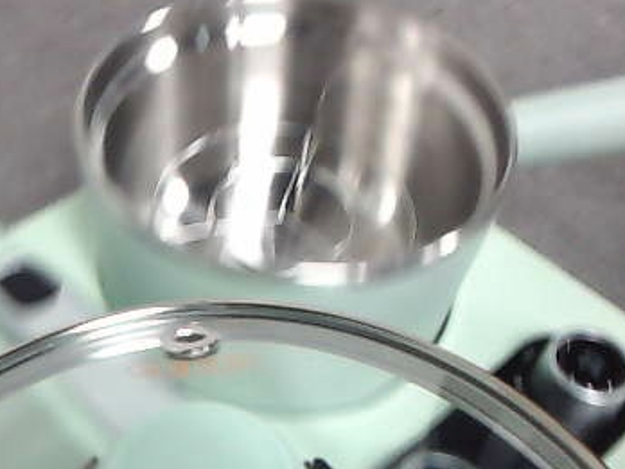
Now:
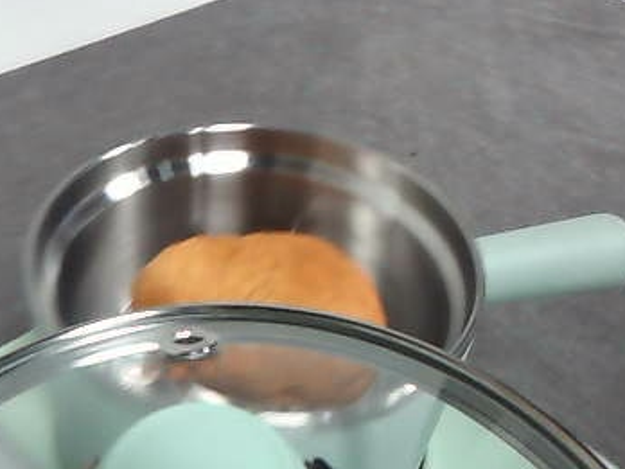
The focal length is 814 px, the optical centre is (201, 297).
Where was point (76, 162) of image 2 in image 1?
[99, 28]
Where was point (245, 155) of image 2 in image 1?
[281, 24]
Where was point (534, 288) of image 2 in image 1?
[562, 151]
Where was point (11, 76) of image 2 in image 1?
out of view
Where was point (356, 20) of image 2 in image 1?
out of view
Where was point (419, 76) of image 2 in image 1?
out of view
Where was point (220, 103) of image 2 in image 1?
out of view
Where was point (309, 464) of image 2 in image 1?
on the gripper
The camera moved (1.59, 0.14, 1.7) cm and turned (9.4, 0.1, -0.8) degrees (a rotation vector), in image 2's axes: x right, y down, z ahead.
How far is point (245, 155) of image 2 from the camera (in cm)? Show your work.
Match in image 1: (281, 24)
Lens distortion: small
Without the rotation = (281, 24) rotated by (-9.4, -0.1, 0.8) degrees = (279, 167)
Shift in x = 279 - 245 = 34 px
Pixels from centre = 279 - 201 = 78 px
Depth = (focal length * move right - pixels from centre * move ahead) / shift = (814 * 1.59 - 78 * 1.7) / 34 = (1294.26 - 132.6) / 34 = 1161.66 / 34 = 34.2 cm
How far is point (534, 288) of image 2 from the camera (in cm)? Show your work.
Match in image 1: (562, 151)
Lens distortion: small
Without the rotation = (562, 151) rotated by (-9.4, -0.1, 0.8) degrees = (556, 291)
Shift in x = 556 - 534 = 22 px
Pixels from centre = 556 - 201 = 355 px
Depth = (focal length * move right - pixels from centre * move ahead) / shift = (814 * 1.59 - 355 * 1.7) / 22 = (1294.26 - 603.5) / 22 = 690.76 / 22 = 31.4 cm
